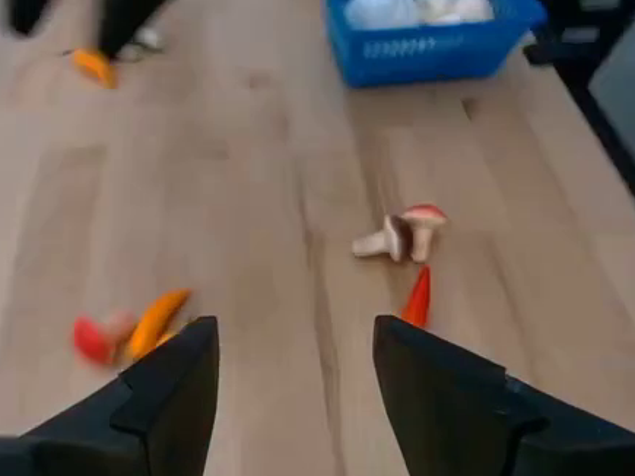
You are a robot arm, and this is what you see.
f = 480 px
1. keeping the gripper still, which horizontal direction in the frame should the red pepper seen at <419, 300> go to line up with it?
left
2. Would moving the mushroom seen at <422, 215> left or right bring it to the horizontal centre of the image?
left
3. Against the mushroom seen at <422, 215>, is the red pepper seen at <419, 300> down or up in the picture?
down
